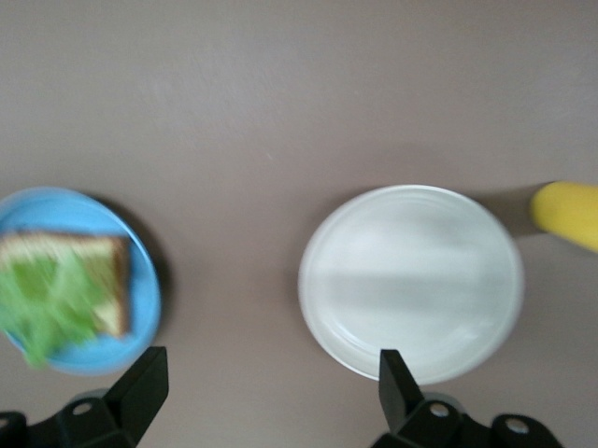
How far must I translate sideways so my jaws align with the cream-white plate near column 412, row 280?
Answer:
Right by 12.0 cm.
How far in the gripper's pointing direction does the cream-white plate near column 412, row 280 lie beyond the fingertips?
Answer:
~18.5 cm.
